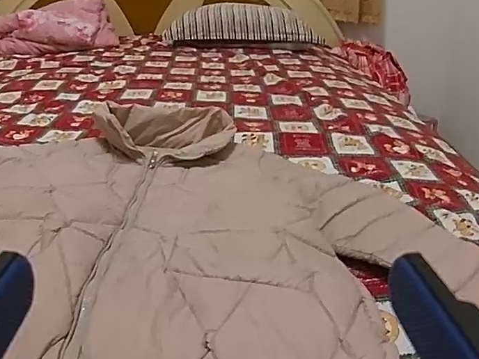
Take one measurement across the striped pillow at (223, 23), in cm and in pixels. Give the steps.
Actual span ≈ 52.1 cm
Opposite edges: (173, 22), (306, 25)
Apparent span = √((306 − 173)² + (25 − 22)²) = 133 px
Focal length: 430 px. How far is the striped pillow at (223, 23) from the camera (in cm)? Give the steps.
Depth = focal length × actual span / apparent span = 430 × 52.1 / 133 = 168.4 cm
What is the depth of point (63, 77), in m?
1.215
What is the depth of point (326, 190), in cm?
55.1
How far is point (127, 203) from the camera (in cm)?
53.0
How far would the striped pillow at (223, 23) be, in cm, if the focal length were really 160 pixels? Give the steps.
Depth = focal length × actual span / apparent span = 160 × 52.1 / 133 = 62.7 cm
